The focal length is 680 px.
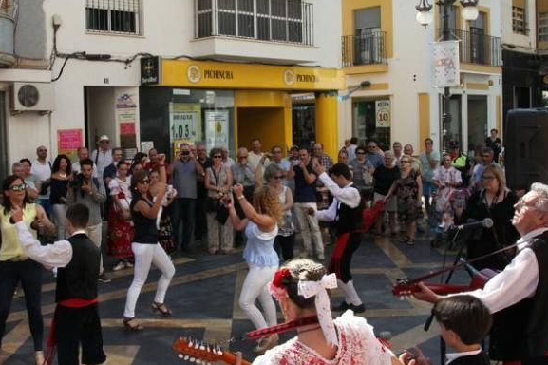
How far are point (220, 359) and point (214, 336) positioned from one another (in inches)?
175

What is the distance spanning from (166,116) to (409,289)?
472 inches

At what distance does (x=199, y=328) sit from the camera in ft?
24.9

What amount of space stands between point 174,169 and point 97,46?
12.9 feet

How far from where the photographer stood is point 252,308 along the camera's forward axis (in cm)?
677

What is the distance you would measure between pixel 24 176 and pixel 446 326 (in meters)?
8.63

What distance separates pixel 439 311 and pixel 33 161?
37.5ft

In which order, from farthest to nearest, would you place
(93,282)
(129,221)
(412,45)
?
(412,45) > (129,221) > (93,282)

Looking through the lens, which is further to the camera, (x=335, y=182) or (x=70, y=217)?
(x=335, y=182)

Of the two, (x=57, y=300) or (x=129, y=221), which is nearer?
(x=57, y=300)

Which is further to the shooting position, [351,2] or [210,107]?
[351,2]

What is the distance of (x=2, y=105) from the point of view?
1265cm

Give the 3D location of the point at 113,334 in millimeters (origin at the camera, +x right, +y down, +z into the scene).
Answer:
(-1754, 1652, 7332)

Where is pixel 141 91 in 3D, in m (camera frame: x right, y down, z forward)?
(-3.01, -2.05, 15.06)

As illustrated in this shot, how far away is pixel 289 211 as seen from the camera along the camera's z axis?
832 cm

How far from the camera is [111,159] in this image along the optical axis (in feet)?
41.9

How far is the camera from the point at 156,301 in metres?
7.95

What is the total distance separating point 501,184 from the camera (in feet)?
23.6

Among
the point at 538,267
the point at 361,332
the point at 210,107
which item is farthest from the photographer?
the point at 210,107

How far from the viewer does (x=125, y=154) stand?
48.4 ft

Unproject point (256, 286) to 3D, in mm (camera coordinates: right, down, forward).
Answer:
(-175, 1027, 6744)

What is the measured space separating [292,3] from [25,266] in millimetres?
13143

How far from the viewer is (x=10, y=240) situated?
244 inches
